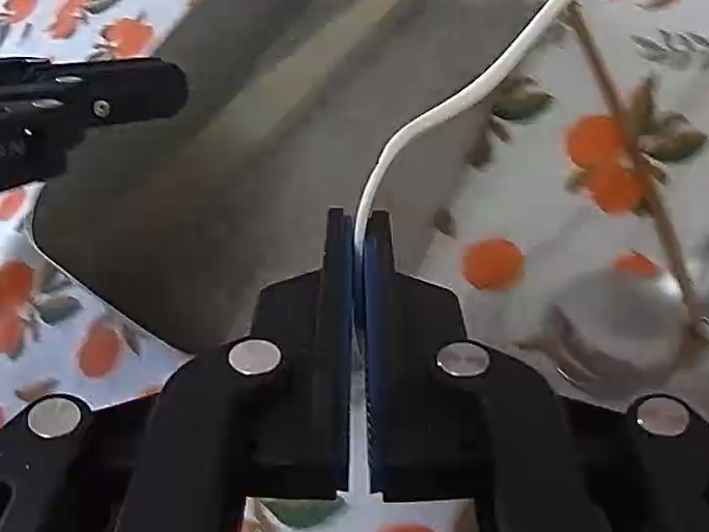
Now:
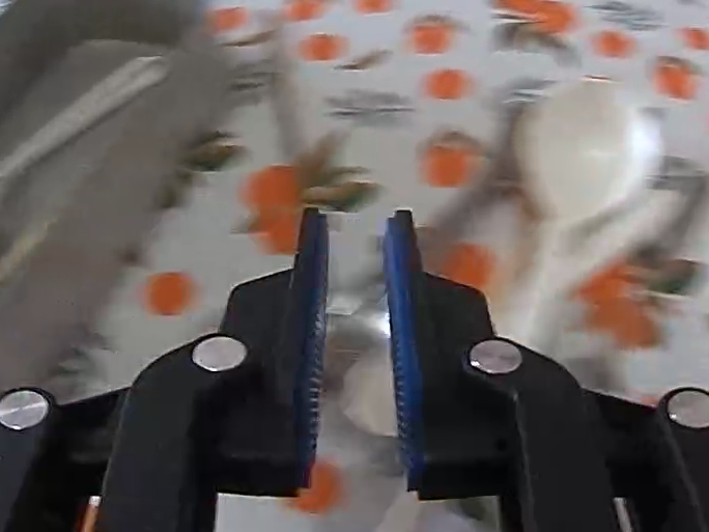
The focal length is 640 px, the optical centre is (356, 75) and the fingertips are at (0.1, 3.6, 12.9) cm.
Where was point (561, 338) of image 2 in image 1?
out of view
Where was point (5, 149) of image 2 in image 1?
[253, 105]
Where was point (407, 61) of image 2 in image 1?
[707, 0]
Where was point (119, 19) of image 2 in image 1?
out of view
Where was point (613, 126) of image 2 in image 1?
out of view
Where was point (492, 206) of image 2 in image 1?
out of view
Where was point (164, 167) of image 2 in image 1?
[476, 118]
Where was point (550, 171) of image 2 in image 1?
out of view
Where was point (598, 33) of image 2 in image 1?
out of view
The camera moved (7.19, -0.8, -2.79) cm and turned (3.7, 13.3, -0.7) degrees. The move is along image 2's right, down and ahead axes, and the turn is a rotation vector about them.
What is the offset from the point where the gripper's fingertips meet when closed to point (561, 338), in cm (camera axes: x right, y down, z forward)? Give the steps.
Same point in image 1: out of view, so can't triangulate
Depth ≈ 21.1 cm
Right of the camera ≈ 7.5 cm
Down from the camera ≈ 9.6 cm
From the fingertips = (right, down, depth) − fingertips = (7.5, 9.6, 21.1) − (0.1, 3.6, 12.9) = (7.4, 6.0, 8.2) cm
If I closed now, would that point be between the fingertips? no
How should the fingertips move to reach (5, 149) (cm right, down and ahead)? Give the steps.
Same point in image 1: (253, 105)
Lens distortion: too large to triangulate
Depth ≈ 30.0 cm
Right of the camera ≈ -18.5 cm
Down from the camera ≈ 3.9 cm
From the fingertips = (right, down, depth) − fingertips = (-18.5, 3.9, 30.0) − (0.1, 3.6, 12.9) = (-18.6, 0.3, 17.1) cm
If I closed now, would that point be between the fingertips? no
